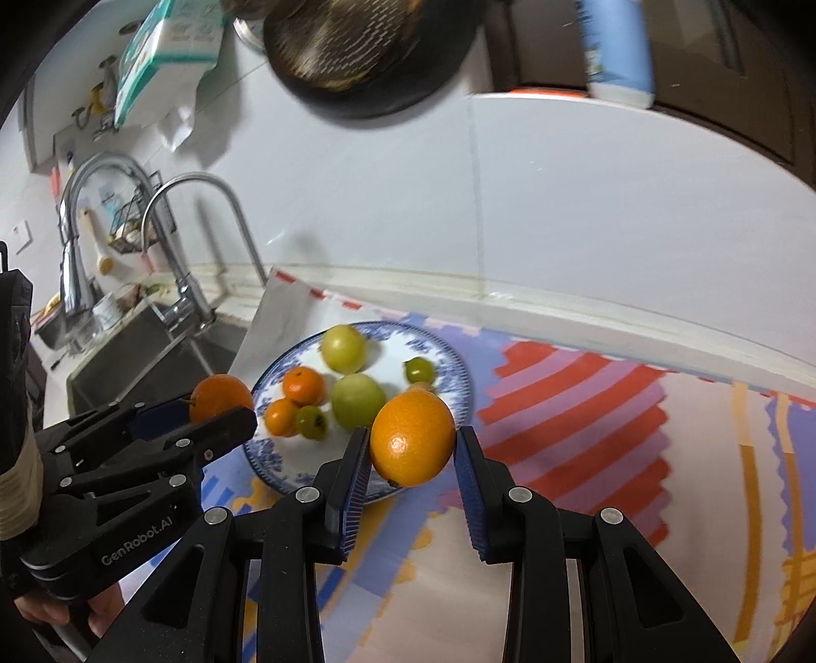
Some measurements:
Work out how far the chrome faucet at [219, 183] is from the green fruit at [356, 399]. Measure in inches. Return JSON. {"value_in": 10.2}
